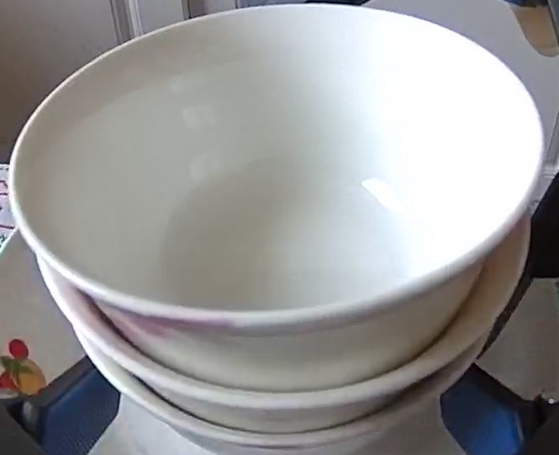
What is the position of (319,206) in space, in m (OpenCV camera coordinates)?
(0.010, -0.005, 0.156)

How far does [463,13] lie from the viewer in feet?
2.302

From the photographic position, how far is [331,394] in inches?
3.74

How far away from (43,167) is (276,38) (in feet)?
0.223

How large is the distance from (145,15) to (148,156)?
66.6 cm

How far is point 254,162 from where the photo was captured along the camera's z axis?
15.7cm

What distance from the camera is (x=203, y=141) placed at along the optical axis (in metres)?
0.152

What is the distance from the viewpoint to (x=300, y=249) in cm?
14.9

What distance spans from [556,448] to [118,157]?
0.105 m

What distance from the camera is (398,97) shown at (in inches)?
5.82

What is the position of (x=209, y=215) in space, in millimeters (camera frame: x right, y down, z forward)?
(-17, -3, 150)

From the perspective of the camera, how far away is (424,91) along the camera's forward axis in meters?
0.144

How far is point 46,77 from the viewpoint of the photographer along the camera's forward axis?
0.836m

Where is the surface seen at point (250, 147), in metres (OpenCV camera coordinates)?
(-0.007, -0.020, 0.157)

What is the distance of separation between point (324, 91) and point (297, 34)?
1.6 centimetres

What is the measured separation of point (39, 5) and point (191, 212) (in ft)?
2.393

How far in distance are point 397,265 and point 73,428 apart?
0.080 metres

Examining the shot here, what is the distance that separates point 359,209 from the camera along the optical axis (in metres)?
0.153
